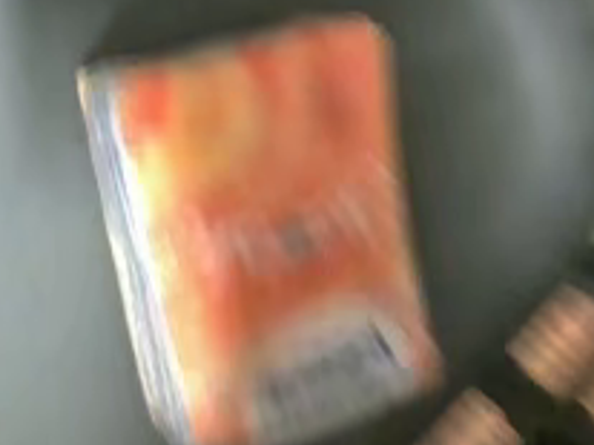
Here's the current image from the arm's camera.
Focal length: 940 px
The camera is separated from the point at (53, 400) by 19.1 cm.
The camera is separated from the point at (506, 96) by 20.9 cm.
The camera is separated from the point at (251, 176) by 17.2 cm.
